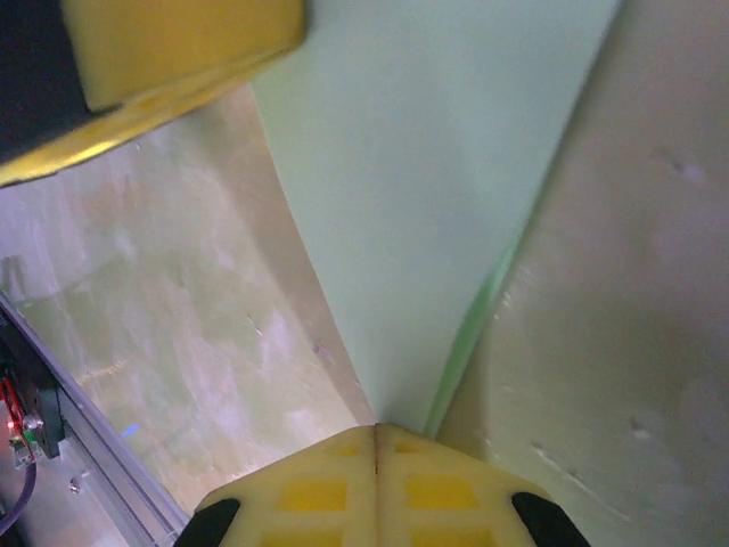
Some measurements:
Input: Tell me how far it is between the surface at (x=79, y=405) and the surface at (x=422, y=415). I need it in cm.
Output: 24.8 cm or so.
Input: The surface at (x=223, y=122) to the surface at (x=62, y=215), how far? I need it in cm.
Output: Around 13.5 cm, point to point.
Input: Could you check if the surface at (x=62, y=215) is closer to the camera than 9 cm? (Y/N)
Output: N
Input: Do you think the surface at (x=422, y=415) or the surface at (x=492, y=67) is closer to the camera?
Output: The surface at (x=492, y=67) is closest.
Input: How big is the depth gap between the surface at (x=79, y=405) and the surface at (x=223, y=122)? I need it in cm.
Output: It's 14.9 cm deeper.
